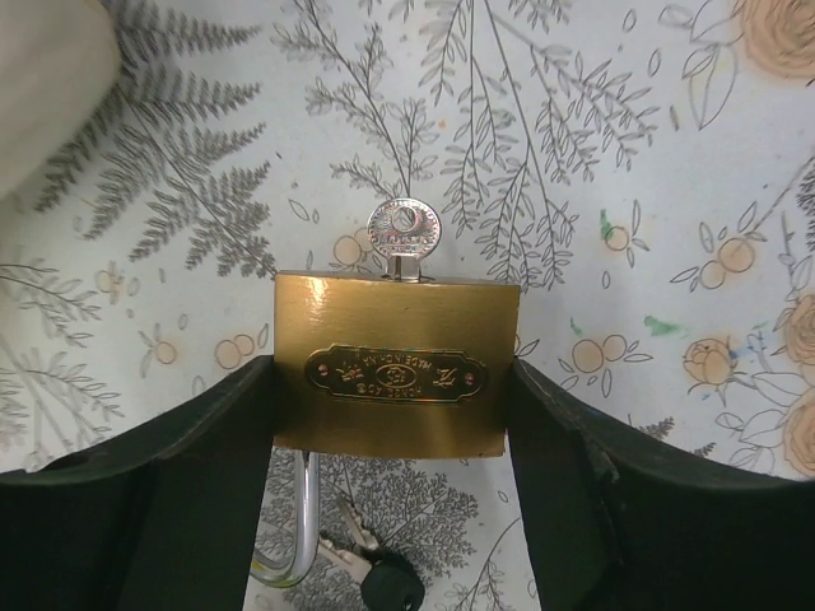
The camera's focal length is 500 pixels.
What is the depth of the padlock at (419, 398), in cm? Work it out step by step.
Physical size ~ 6.3 cm
Opposite edges: (276, 387), (506, 405)
Size in pixels = sqrt((506 - 276)**2 + (405 - 387)**2) = 231 px
Depth = focal length * physical size / size in pixels = 500 * 6.3 / 231 = 13.6 cm
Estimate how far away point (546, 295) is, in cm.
17.7
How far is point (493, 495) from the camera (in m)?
0.194
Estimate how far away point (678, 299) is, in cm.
17.5
